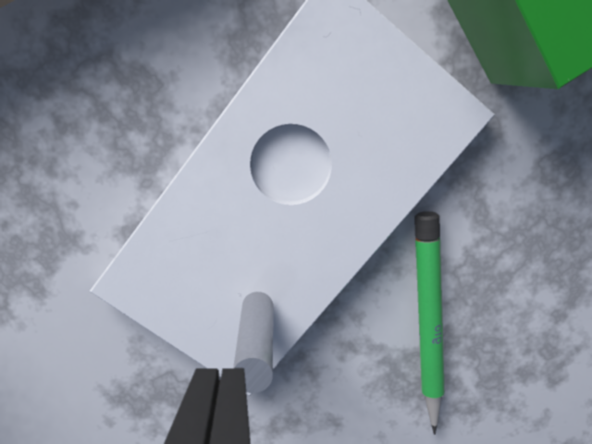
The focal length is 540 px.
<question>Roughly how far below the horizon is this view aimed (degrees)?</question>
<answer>74 degrees</answer>
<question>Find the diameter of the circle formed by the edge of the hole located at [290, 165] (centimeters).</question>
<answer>3 centimeters</answer>
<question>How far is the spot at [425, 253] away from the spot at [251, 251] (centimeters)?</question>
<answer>6 centimeters</answer>
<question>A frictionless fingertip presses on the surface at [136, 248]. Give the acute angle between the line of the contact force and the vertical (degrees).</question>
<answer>0 degrees</answer>
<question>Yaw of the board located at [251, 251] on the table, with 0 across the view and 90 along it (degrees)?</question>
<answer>52 degrees</answer>
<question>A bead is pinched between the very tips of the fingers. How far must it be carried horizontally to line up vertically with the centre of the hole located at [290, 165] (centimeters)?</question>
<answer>2 centimeters</answer>
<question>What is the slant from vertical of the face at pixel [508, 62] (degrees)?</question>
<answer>0 degrees</answer>
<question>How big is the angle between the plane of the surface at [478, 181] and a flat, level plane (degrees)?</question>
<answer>0 degrees</answer>
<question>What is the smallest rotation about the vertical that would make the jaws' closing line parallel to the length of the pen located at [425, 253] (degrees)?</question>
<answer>84 degrees</answer>
